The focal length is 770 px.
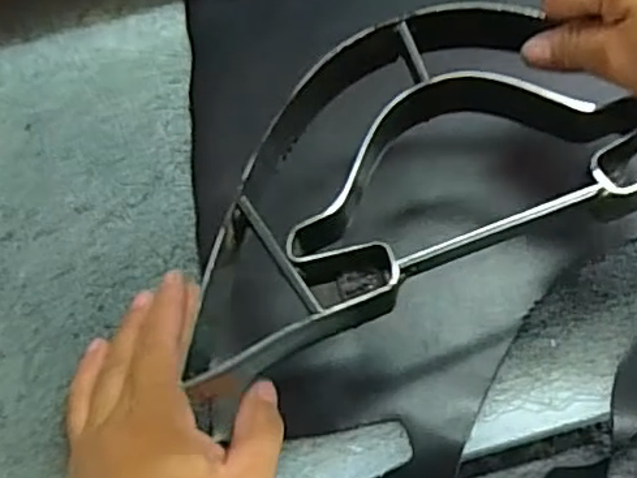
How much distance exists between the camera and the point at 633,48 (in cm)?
28.8

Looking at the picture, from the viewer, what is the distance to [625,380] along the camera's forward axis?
0.367m

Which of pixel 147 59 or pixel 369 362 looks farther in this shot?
pixel 147 59

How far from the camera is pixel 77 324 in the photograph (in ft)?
1.390

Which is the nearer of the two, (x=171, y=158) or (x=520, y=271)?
(x=520, y=271)

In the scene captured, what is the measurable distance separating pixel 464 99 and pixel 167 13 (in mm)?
225

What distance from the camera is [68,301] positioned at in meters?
0.429

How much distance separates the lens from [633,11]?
0.933 feet

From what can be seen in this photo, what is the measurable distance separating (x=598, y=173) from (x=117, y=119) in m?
0.285

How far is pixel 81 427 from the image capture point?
0.372 m

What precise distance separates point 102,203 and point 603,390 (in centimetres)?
28.9

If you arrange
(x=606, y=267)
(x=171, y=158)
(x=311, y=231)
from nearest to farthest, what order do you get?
1. (x=311, y=231)
2. (x=606, y=267)
3. (x=171, y=158)

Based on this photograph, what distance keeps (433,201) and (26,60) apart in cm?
26.1

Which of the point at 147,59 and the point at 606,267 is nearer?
the point at 606,267

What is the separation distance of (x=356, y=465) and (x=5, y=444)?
17.6 cm

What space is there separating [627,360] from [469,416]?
0.280 ft

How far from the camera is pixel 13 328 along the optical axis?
42.8 cm

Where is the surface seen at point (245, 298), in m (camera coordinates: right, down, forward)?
(-0.037, 0.031, 0.405)

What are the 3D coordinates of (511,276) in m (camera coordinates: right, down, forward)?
(0.104, 0.020, 0.401)

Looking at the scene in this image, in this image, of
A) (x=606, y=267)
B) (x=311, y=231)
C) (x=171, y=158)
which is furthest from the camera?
(x=171, y=158)

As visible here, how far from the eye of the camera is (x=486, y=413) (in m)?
0.373

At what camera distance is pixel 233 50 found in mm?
473

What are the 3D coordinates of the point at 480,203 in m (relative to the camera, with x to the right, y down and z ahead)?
(0.094, -0.020, 0.436)
